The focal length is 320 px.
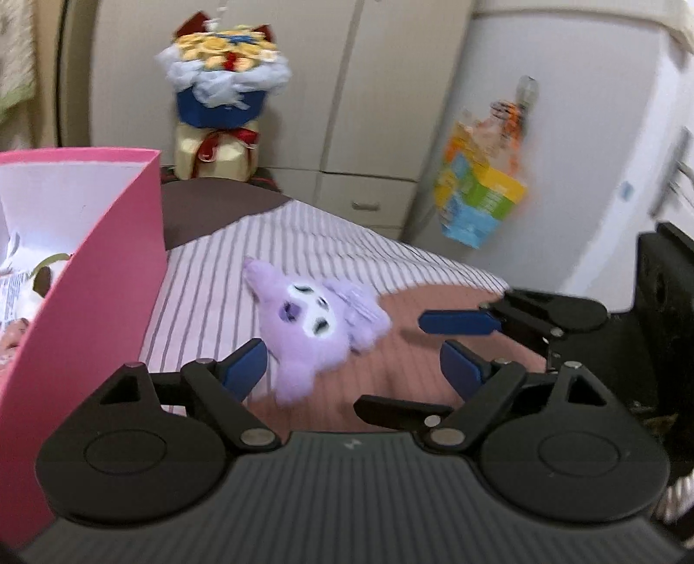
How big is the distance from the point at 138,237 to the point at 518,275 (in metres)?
0.694

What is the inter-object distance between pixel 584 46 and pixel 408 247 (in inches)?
23.44

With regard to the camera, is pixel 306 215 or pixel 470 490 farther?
pixel 306 215

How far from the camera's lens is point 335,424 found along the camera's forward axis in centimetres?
18.8

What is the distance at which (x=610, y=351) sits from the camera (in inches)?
5.09

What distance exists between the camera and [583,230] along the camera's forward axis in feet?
1.595

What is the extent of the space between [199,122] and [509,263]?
72.1cm

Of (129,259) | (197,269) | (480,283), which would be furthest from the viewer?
(480,283)

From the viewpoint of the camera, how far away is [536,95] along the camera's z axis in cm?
58.0

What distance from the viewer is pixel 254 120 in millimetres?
655

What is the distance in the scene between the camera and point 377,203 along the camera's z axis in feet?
3.552

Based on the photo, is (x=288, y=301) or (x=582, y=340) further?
(x=288, y=301)

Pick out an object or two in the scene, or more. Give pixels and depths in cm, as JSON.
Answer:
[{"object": "striped pink-and-white cloth-covered table", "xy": [304, 243], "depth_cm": 34.5}]

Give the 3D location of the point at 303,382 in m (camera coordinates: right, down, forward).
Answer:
(-0.029, 0.071, 0.190)

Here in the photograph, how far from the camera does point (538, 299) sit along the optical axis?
7.72 inches

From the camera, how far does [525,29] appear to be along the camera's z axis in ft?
1.886

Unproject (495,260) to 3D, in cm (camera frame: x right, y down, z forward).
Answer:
(34.7, -1.6, 72.4)

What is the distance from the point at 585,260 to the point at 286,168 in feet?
2.630
